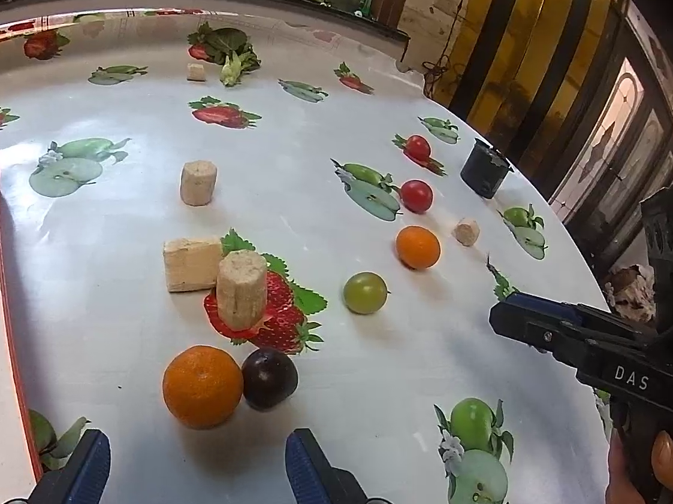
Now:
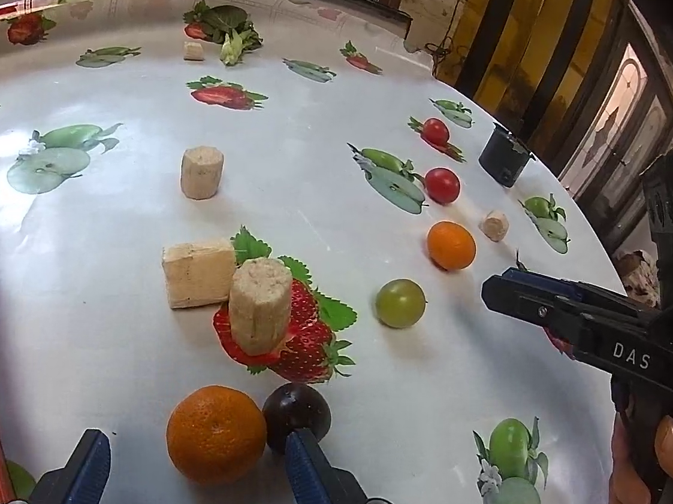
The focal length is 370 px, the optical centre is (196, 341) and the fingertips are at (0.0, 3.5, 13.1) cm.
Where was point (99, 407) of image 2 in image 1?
[109, 367]
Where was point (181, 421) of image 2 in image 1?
[174, 369]
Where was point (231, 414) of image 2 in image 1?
[213, 363]
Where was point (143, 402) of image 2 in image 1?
[146, 363]
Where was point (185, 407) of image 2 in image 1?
[178, 359]
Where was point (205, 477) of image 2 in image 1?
[191, 415]
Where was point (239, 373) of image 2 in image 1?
[224, 343]
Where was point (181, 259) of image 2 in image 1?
[178, 250]
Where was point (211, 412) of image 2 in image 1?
[198, 361]
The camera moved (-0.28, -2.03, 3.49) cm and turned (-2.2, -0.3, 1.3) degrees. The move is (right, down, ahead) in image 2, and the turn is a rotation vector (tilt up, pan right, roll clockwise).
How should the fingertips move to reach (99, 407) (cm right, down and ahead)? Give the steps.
In image 1: (109, 367)
Lens distortion: small
Corrected for the turn = (109, 367) rotated by (2.2, 0.3, -1.3) degrees = (112, 355)
Disparity in y = 355 - 407 = -52 px
Pixels from centre = 355 - 341 = 14 px
Depth = (focal length × move down - pixels from centre × move ahead) / disparity = (370 × (-2.03) - 14 × 3.49) / (-52) = (-751.1 - 48.86) / (-52) = -799.96 / (-52) = 15.4 cm
Right of the camera ≈ -4.2 cm
Down from the camera ≈ 2.9 cm
From the fingertips = (right, down, depth) - fingertips = (-4.2, 2.9, 15.4) - (0.0, 3.5, 13.1) = (-4.2, -0.6, 2.3) cm
If I closed now, would that point be between the fingertips? no
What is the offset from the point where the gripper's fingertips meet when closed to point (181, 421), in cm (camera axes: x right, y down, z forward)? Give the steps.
In image 1: (174, 369)
Lens distortion: small
Corrected for the turn = (174, 369) rotated by (2.2, 0.3, -1.3) degrees = (176, 355)
Disparity in y = 355 - 421 = -66 px
Pixels from centre = 355 - 341 = 14 px
Depth = (focal length × move down - pixels from centre × move ahead) / disparity = (370 × (-2.03) - 14 × 3.49) / (-66) = (-751.1 - 48.86) / (-66) = -799.96 / (-66) = 12.1 cm
Right of the camera = (x - centre x) × depth / focal length = (181 - 196) × 12.1 / 370 = -0.5 cm
Down from the camera = (y - centre y) × depth / focal length = (421 - 341) × 12.1 / 370 = 2.6 cm
From the fingertips = (right, down, depth) - fingertips = (-0.5, 2.6, 12.1) - (0.0, 3.5, 13.1) = (-0.5, -0.9, -1.0) cm
If I closed now, would that point be between the fingertips? maybe
